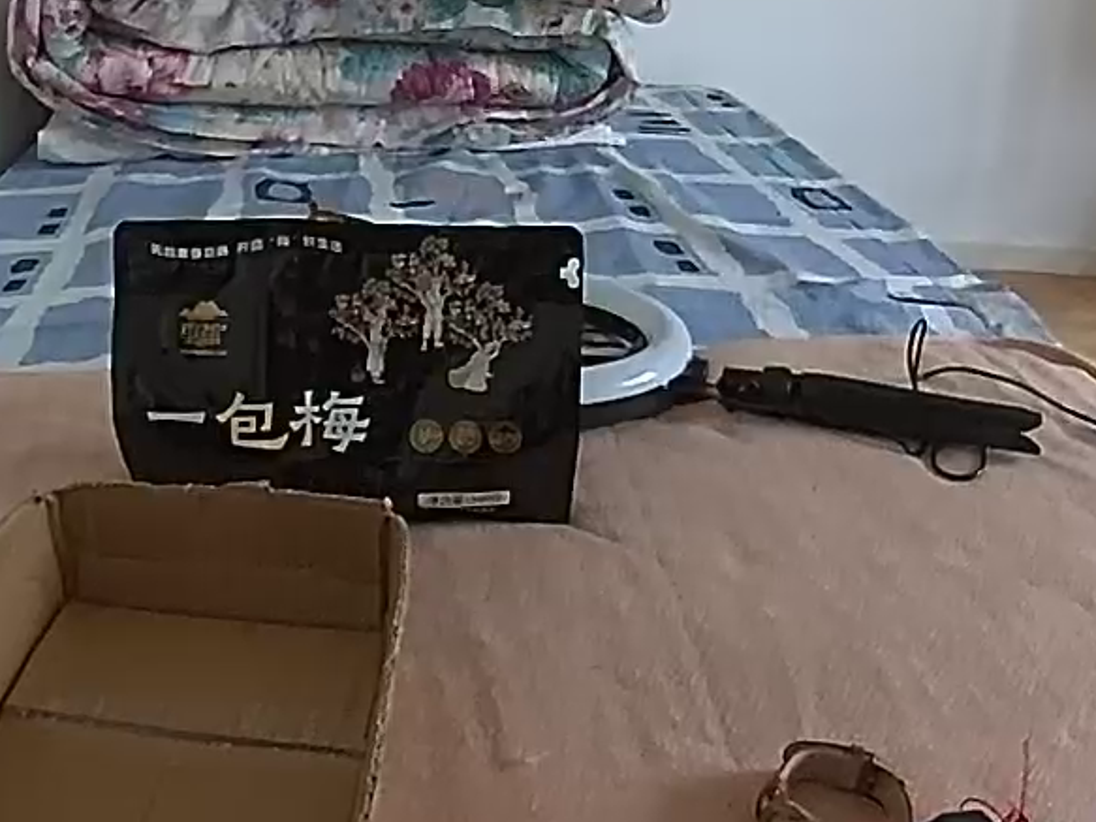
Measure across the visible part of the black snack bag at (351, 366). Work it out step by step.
Physical size: about 23.4 cm
Opposite edges: (111, 359), (577, 374)
Size in pixels = sqrt((577 - 111)^2 + (374 - 359)^2) = 466 px
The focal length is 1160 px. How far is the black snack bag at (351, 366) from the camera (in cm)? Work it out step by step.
Depth = focal length * physical size / size in pixels = 1160 * 23.4 / 466 = 58.2 cm
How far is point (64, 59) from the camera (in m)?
1.183
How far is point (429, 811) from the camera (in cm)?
42.1
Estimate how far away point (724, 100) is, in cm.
163.5
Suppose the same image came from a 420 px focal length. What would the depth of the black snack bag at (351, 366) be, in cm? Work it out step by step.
Depth = focal length * physical size / size in pixels = 420 * 23.4 / 466 = 21.1 cm
